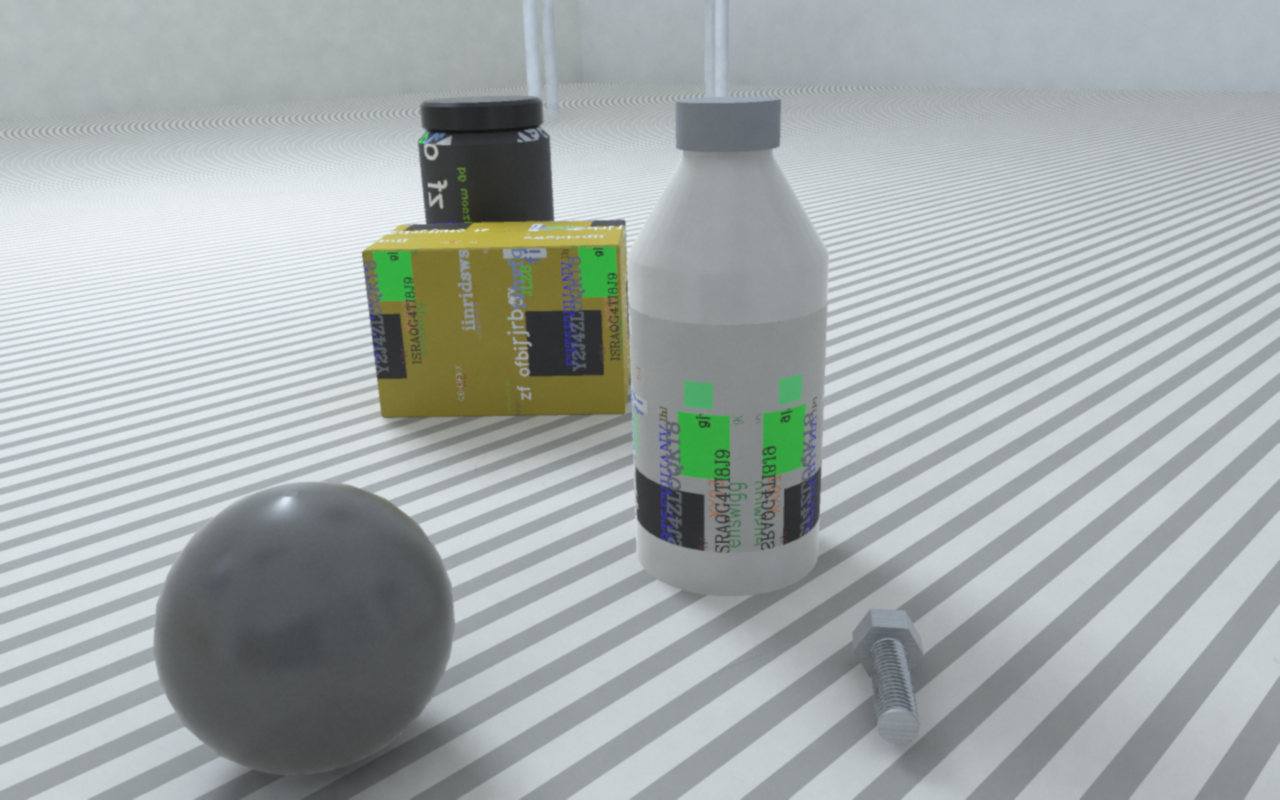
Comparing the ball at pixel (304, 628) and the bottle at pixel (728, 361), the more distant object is the bottle.
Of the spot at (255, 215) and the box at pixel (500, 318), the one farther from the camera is the spot at (255, 215).
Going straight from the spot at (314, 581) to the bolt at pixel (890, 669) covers 14 centimetres.
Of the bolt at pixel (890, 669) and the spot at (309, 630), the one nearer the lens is the spot at (309, 630).
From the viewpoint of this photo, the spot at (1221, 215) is 89 centimetres away.
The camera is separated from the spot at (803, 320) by 29 centimetres.
